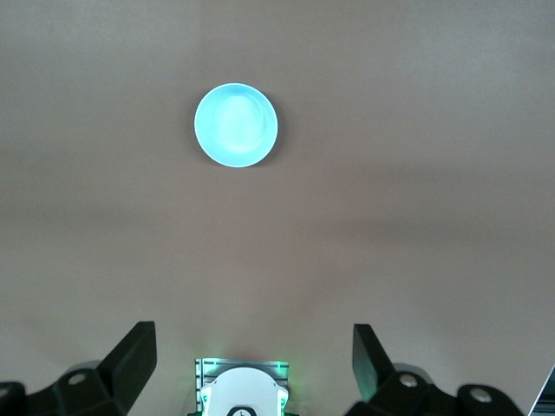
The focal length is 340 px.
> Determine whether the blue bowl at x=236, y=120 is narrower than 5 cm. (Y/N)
N
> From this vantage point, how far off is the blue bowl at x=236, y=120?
About 52 cm from the camera.
